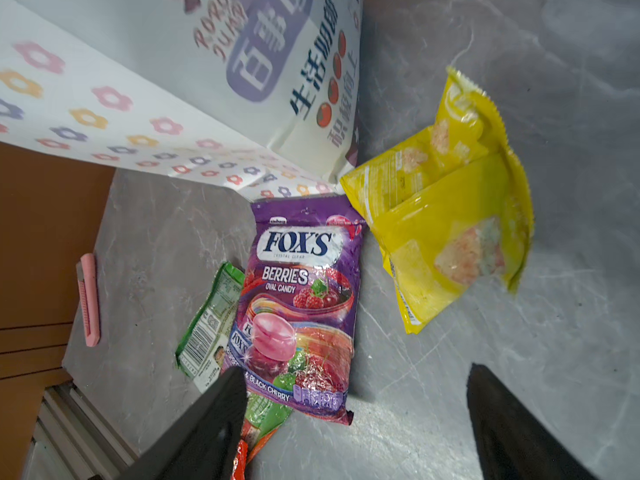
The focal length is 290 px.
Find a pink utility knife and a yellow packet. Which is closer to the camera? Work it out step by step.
Pink utility knife: at (87, 285), depth ≈ 46.5 cm
Yellow packet: at (439, 194), depth ≈ 16.6 cm
Compare the depths: 16.6 < 46.5
Closer to the camera: yellow packet
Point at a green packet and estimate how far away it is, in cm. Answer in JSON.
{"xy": [201, 350], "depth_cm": 30.9}
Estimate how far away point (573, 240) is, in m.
0.186
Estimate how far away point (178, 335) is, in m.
0.355
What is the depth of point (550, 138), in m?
0.202
